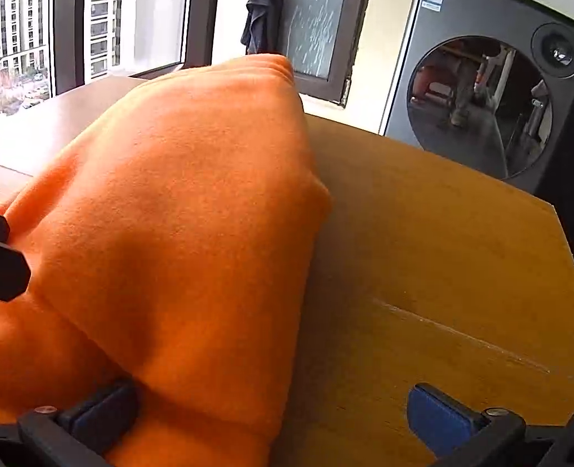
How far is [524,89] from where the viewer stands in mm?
1282

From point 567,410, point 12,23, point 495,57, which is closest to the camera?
point 567,410

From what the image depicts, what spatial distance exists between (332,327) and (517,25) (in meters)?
1.46

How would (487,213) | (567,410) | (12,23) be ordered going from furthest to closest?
(12,23) > (487,213) > (567,410)

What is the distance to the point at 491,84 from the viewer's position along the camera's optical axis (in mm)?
1306

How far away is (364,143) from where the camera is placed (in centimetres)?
45.7

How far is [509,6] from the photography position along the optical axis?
113.6 centimetres

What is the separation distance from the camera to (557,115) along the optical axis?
129.5 cm

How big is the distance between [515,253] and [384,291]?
158 millimetres

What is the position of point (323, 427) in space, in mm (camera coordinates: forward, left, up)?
(170, -17, -86)

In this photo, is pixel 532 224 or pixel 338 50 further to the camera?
pixel 338 50

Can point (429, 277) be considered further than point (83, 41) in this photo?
No

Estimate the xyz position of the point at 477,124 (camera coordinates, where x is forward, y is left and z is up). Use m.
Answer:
(1.400, -0.704, 0.423)

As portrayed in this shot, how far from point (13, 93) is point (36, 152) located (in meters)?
0.90

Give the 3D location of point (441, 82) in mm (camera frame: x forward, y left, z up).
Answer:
(1351, -548, 552)

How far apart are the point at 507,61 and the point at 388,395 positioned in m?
1.47

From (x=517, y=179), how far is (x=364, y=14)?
861 millimetres

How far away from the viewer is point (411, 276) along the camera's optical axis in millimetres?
271

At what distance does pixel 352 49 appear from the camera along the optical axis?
4.895 ft

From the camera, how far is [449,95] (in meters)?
1.37

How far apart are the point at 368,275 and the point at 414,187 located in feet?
0.51

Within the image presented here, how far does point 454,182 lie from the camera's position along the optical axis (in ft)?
1.36

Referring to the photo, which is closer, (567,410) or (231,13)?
(567,410)
